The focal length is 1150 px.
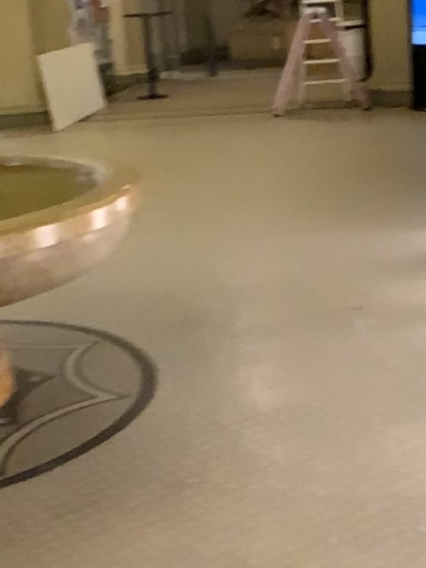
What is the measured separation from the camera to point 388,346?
4585 millimetres

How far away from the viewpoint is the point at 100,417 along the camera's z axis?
407 cm

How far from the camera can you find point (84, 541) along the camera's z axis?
3231mm

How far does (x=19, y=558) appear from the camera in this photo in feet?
10.4

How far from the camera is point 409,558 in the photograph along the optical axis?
9.95 ft

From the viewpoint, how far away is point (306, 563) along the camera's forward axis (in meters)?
3.04

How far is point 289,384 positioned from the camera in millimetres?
4256
